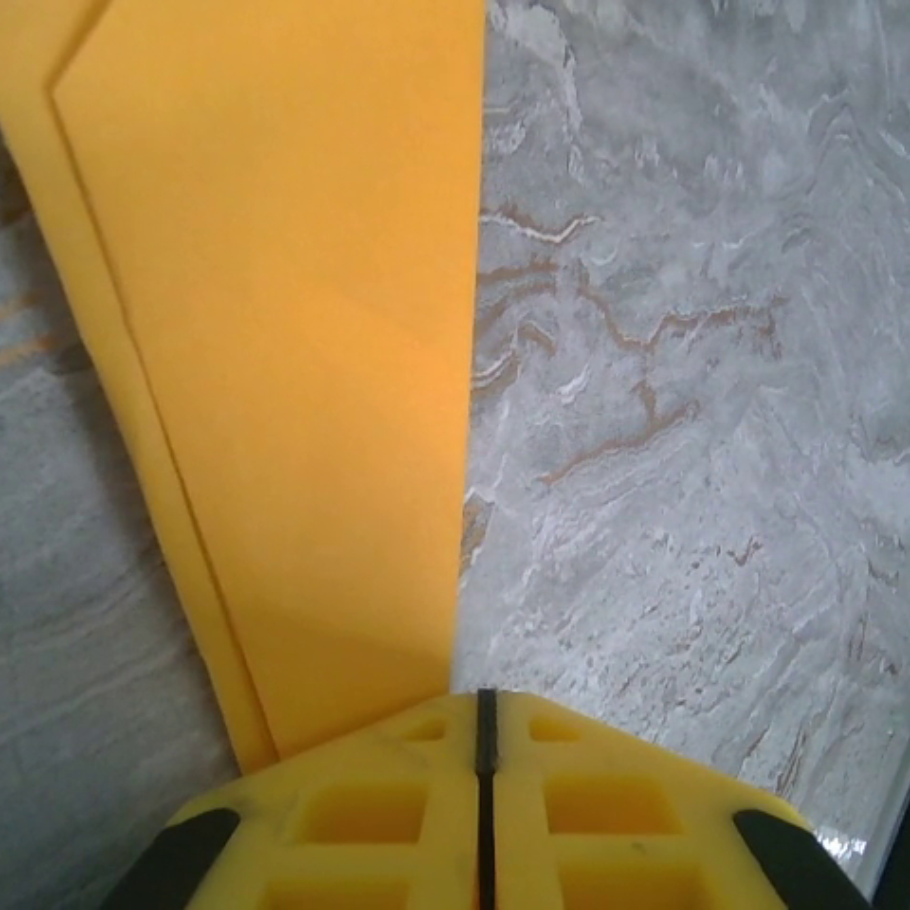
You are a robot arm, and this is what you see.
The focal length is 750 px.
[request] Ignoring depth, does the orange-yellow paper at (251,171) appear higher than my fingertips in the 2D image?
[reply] Yes.
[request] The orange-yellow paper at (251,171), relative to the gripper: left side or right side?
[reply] Horizontally, the orange-yellow paper is offset from the gripper to the left.
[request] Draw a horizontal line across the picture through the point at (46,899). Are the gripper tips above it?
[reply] Yes.
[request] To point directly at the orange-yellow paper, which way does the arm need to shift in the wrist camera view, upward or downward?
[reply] To line up on the orange-yellow paper, the camera view shows the gripper should go up.
